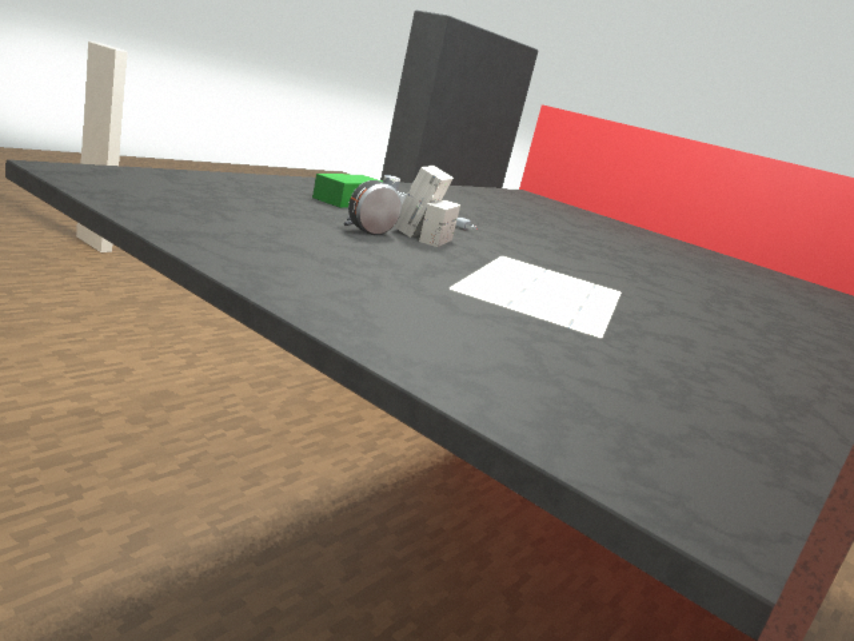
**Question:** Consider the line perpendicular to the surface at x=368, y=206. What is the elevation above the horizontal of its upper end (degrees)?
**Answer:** 1

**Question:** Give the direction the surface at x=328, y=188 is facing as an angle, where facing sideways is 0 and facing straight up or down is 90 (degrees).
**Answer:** 0

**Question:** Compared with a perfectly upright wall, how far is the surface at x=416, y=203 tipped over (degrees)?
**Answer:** 0

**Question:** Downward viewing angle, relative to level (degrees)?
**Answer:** 19

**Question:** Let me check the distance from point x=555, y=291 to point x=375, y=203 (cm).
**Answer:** 32

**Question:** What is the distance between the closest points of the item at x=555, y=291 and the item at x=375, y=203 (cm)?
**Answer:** 17

